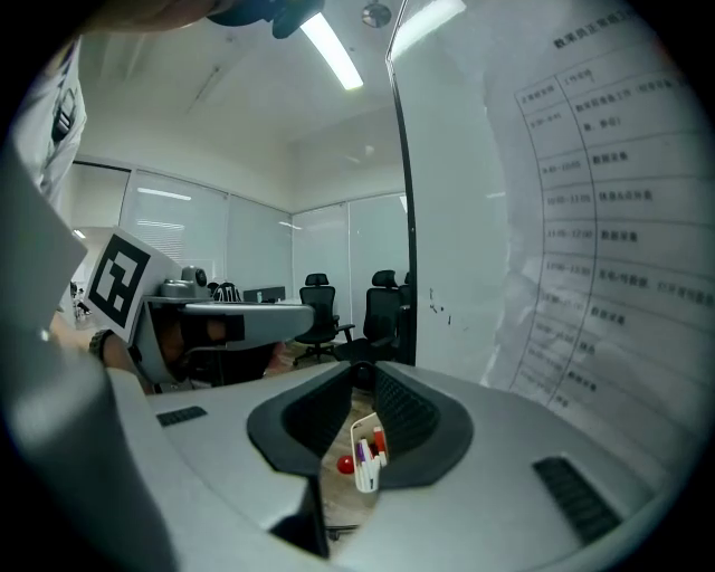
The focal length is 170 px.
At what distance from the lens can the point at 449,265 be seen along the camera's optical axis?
0.151 metres

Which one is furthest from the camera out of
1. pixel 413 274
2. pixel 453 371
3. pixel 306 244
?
pixel 306 244

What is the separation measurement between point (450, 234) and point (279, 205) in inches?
121.95

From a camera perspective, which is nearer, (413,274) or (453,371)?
(453,371)

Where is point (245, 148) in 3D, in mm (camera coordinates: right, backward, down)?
(-1725, -1782, -1980)

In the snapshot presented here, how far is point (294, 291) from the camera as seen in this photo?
9.712 feet

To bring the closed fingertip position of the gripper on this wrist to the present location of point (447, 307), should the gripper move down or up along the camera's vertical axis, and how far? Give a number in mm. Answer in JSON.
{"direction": "up", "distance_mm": 28}

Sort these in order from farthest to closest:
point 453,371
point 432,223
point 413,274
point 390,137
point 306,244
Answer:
1. point 306,244
2. point 390,137
3. point 413,274
4. point 432,223
5. point 453,371

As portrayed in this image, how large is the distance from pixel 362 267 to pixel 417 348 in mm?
2260

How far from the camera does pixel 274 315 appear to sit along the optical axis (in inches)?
4.83

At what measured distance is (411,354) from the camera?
0.247 m

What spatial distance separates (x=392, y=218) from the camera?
88.68 inches

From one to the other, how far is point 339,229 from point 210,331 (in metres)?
2.633

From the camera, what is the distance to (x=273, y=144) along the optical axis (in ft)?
7.151

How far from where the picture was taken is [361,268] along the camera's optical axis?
247.5 centimetres

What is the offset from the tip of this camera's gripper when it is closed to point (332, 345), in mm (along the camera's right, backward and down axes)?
(-457, -2353, 906)

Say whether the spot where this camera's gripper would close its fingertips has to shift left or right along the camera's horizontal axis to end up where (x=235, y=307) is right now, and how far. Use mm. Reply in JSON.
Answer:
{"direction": "left", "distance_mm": 86}

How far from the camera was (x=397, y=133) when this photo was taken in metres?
2.007

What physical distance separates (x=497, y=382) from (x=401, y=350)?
0.630ft

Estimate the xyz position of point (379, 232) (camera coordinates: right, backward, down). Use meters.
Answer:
(0.234, -2.338, -0.710)

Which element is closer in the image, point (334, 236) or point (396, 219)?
point (396, 219)

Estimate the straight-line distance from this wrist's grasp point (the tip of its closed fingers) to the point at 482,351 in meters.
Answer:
0.099

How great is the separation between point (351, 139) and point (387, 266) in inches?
84.93

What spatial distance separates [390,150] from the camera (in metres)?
2.109

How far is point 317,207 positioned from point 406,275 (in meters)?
1.821

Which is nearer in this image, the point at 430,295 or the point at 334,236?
the point at 430,295

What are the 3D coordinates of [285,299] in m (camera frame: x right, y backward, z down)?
(-1.314, -2.713, 0.291)
